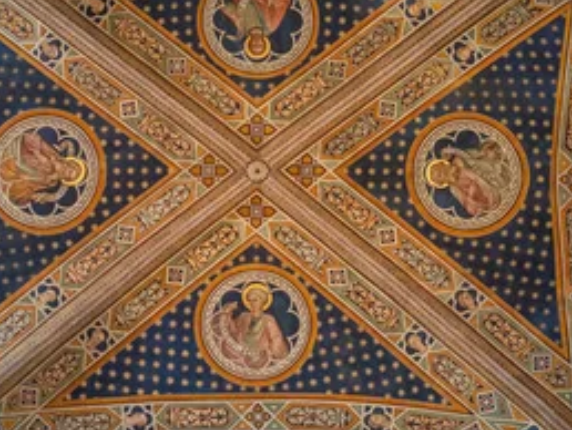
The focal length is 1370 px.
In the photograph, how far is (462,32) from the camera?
17.1 m

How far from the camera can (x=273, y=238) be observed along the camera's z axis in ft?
58.3

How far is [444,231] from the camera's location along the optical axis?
1768 cm

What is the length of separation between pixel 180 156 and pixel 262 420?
11.7ft

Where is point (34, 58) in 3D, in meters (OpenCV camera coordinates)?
(-3.17, -1.97, 17.14)

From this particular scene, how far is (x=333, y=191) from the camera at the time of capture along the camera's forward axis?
58.1 ft

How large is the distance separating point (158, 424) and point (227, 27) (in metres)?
5.15

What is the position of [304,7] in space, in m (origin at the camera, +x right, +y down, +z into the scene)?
(0.24, -2.63, 17.30)

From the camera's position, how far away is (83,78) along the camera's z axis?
1727cm

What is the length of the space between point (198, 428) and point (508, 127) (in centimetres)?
553

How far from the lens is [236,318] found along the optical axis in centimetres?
1780

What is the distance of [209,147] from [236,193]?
689 millimetres

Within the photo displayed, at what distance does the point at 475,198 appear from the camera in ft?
57.6

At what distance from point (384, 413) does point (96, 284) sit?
13.2 ft

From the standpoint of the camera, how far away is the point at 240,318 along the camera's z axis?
17.8 metres

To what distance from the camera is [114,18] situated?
1713cm

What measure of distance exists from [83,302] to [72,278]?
360 millimetres

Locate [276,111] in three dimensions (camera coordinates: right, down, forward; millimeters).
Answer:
(-129, -1322, 17510)
